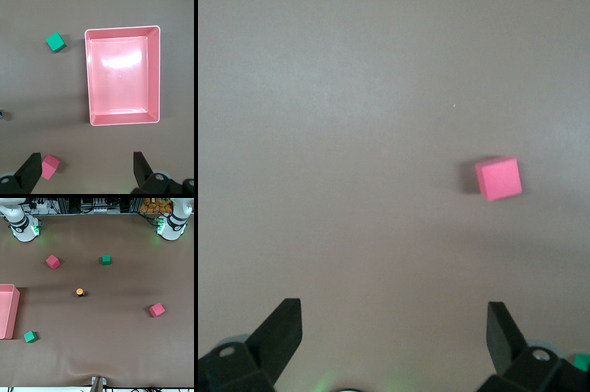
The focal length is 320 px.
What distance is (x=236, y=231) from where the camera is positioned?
63.2 cm

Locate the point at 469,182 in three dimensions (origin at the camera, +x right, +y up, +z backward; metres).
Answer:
(0.141, 0.025, -0.583)

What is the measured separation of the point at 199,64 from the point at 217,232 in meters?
0.308

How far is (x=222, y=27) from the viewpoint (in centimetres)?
56.0

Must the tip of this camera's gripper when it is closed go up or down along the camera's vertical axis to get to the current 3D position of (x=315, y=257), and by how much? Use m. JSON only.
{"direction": "down", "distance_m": 0.056}

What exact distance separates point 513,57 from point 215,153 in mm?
562

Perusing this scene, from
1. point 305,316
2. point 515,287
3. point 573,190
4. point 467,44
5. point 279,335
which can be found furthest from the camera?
point 305,316

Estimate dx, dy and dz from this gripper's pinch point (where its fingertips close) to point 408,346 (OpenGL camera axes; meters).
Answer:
(0.030, -0.253, -0.494)

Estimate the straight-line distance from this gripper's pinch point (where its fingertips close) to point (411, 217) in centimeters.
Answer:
44.1

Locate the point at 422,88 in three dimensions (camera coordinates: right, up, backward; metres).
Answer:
(0.051, 0.189, -0.556)

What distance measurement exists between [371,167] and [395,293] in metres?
0.257

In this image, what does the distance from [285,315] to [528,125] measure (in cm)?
53.8

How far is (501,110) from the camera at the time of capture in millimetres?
553

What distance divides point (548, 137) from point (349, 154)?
363 millimetres

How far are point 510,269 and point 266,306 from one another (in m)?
0.501

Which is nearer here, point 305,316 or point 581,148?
point 581,148

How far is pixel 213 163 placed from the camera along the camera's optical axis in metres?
0.608

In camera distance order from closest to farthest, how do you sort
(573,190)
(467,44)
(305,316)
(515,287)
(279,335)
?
(279,335) < (467,44) < (573,190) < (515,287) < (305,316)

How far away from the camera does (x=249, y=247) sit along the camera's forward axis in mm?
637

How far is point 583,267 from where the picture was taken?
1.968ft

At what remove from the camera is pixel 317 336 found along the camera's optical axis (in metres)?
0.667

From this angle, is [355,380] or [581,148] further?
[355,380]

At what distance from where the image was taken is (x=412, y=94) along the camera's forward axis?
559mm

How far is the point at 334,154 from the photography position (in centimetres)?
59.0

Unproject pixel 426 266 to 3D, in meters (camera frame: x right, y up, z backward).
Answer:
(0.064, -0.139, -0.621)

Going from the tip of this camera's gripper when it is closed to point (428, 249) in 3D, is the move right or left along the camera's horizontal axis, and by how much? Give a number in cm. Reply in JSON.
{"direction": "right", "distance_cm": 6.8}

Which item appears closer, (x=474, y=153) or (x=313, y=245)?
(x=474, y=153)
